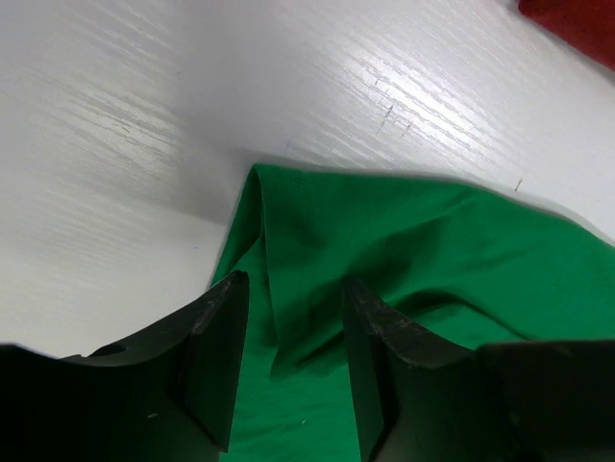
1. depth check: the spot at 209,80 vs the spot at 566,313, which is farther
The spot at 566,313 is farther.
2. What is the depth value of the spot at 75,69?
I'd say 0.122 m.
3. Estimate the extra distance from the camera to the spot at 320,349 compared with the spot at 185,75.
Around 0.078 m, I think.
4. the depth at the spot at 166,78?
0.128 m from the camera.
